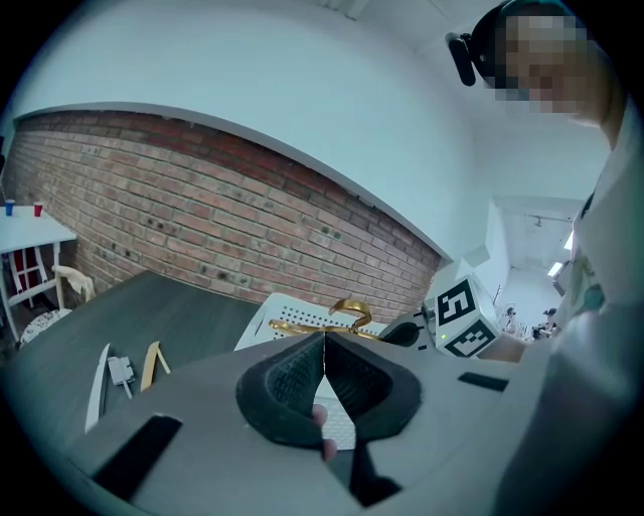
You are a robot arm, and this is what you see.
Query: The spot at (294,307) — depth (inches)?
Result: It's 14.7 inches away.
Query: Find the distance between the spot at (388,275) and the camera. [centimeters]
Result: 96.7 centimeters, roughly.
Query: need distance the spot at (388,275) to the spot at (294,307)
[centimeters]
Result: Straight line: 78.6 centimeters.
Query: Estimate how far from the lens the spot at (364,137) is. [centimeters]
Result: 58.0 centimeters from the camera.
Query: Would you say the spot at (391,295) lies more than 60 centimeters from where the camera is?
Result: yes
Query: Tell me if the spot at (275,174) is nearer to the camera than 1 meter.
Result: yes
